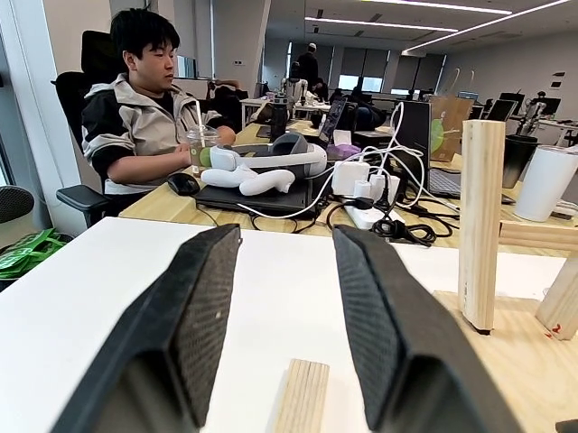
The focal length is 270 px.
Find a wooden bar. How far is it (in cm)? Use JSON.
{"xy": [484, 137], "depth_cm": 22.9}
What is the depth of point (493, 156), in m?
0.230
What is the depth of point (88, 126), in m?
0.867
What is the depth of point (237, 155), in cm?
63.0
